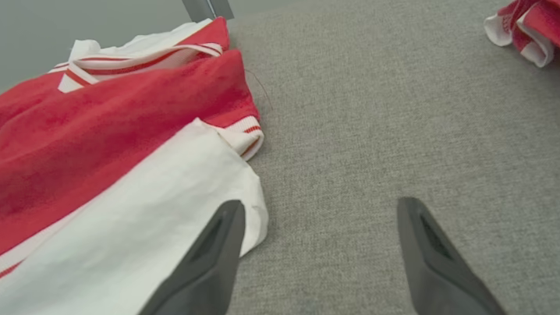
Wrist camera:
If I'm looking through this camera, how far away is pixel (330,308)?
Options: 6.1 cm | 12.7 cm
12.7 cm
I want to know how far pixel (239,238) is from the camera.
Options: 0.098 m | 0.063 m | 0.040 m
0.098 m
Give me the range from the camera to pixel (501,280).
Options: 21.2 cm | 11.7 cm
11.7 cm
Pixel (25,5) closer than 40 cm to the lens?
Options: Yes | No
No
